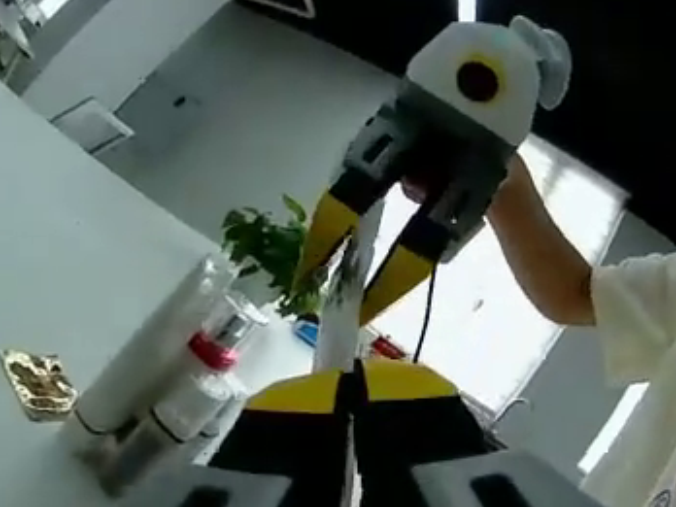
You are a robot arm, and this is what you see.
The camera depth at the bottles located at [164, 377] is 24cm.
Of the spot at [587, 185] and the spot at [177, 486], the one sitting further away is the spot at [587, 185].
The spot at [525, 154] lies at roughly 267cm from the camera.
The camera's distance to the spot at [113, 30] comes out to 220cm.
